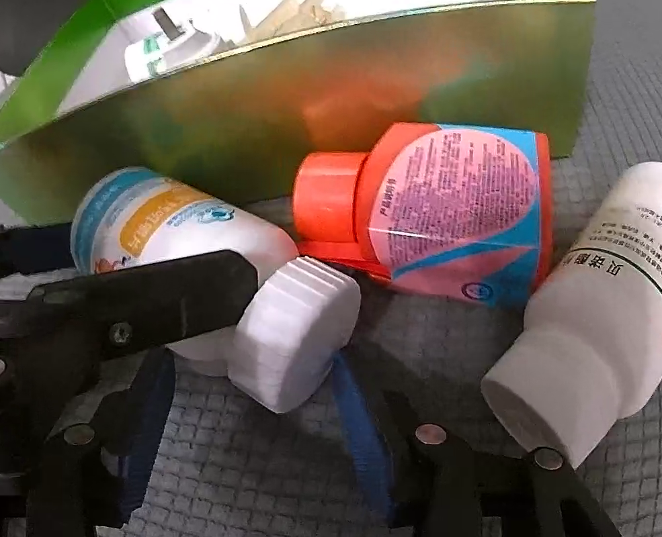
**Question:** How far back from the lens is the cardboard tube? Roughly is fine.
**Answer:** No cardboard tube in view, so I can't say.

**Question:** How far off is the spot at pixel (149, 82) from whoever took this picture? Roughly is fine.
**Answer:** 4 in

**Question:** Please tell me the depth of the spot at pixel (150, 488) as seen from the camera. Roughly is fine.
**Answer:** 4 in

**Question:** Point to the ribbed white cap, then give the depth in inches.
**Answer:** (298, 333), 4 in

